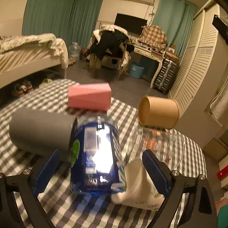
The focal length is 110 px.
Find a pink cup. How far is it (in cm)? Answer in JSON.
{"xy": [89, 96], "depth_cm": 23.7}
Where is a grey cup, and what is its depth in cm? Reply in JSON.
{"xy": [39, 131], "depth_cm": 12.5}
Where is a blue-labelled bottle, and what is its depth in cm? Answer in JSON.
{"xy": [97, 156], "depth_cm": 11.4}
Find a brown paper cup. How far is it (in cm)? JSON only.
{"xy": [158, 111], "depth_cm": 22.4}
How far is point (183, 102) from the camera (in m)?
1.131
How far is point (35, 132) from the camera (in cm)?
12.4
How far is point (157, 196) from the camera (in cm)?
8.8
